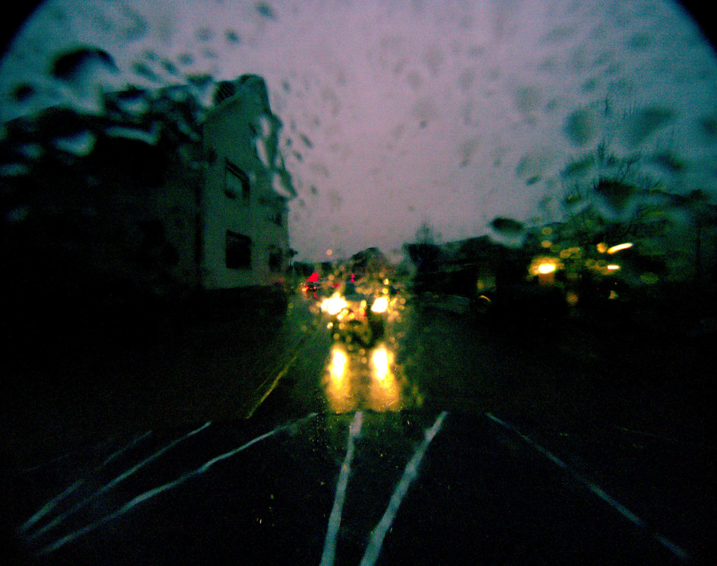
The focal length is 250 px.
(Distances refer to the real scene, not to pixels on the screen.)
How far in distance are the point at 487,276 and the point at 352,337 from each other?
45.3 feet

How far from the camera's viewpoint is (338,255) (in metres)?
47.3

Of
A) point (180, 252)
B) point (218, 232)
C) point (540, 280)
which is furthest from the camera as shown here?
point (540, 280)

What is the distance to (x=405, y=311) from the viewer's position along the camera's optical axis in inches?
580

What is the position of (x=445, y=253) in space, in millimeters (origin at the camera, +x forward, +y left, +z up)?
(56599, -19190, 7211)

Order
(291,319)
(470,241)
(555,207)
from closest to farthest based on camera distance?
1. (555,207)
2. (291,319)
3. (470,241)

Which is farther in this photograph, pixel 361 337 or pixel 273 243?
pixel 273 243

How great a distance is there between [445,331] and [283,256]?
1077 cm

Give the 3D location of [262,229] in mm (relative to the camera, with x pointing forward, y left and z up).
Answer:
(12581, 4893, 2813)

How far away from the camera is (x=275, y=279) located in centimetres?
1421

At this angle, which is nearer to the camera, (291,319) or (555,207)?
(555,207)

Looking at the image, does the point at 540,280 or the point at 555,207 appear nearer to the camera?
the point at 555,207

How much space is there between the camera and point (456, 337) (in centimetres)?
780

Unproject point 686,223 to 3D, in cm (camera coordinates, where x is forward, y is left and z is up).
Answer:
(1816, -2358, 448)

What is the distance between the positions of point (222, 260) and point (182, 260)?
1.24 meters

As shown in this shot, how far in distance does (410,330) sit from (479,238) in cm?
4801

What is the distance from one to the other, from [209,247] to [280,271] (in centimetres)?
671

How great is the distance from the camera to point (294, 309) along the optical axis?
1580 centimetres

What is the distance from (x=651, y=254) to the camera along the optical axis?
1988cm

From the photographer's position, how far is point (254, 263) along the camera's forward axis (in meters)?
11.8

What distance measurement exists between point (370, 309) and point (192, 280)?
19.8 feet

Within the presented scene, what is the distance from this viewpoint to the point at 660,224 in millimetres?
22281

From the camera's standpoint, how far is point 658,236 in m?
19.6
